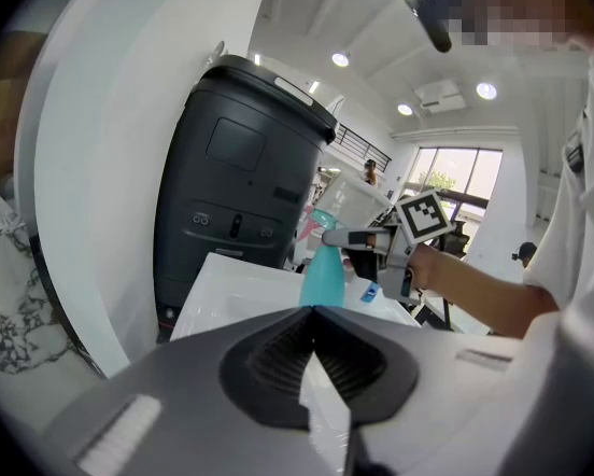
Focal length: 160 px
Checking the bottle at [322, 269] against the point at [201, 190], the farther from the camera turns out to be the point at [201, 190].
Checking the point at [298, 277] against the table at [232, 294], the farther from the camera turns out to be the point at [298, 277].
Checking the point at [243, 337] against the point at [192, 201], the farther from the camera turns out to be the point at [192, 201].
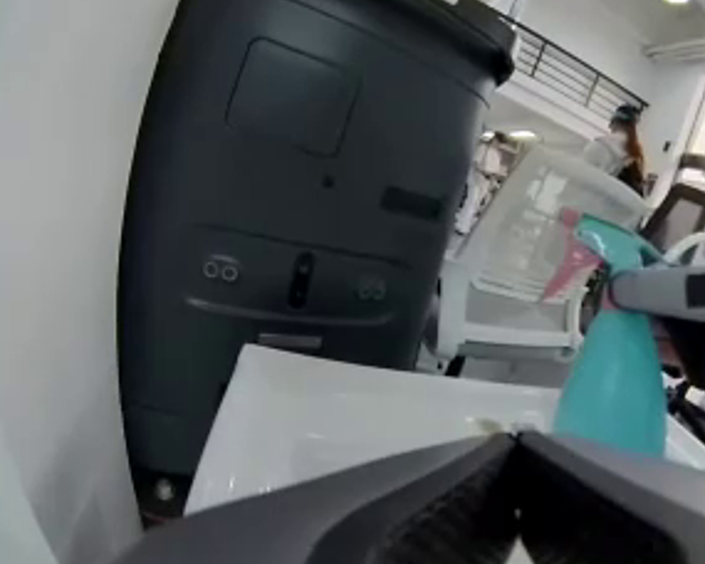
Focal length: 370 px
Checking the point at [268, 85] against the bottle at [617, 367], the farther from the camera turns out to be the point at [268, 85].
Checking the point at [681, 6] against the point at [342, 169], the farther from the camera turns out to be the point at [681, 6].
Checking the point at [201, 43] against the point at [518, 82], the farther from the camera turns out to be the point at [518, 82].
